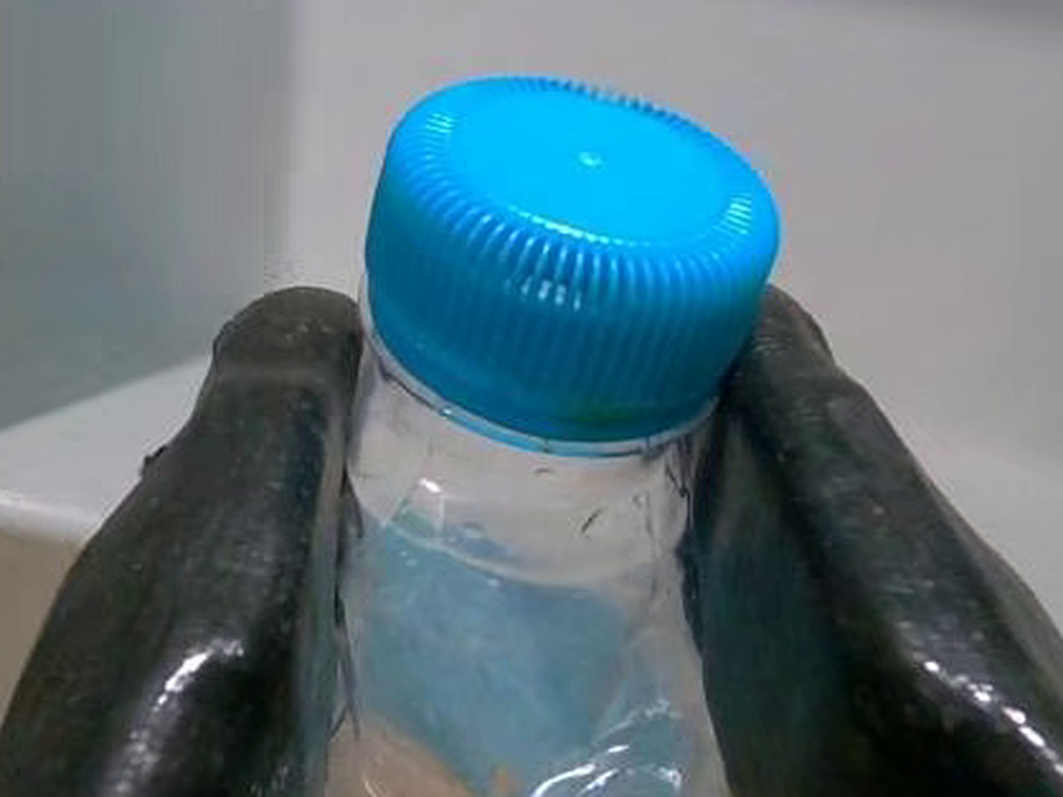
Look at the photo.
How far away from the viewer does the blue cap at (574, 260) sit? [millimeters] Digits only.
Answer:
68
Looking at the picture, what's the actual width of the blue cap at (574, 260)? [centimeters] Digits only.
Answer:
3.0
